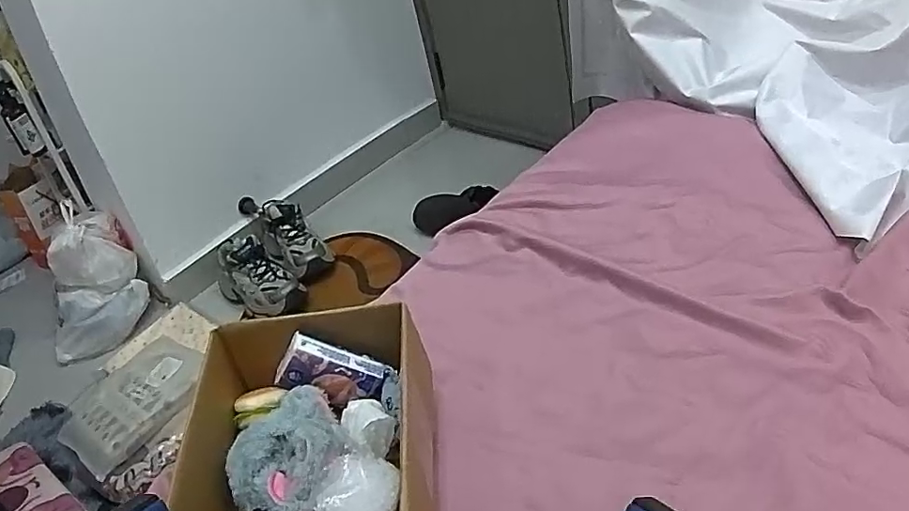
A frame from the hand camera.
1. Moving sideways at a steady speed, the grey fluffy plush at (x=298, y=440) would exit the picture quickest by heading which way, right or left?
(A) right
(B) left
B
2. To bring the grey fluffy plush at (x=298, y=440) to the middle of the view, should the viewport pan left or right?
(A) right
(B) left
B
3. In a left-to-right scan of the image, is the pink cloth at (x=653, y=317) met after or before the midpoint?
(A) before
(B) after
B
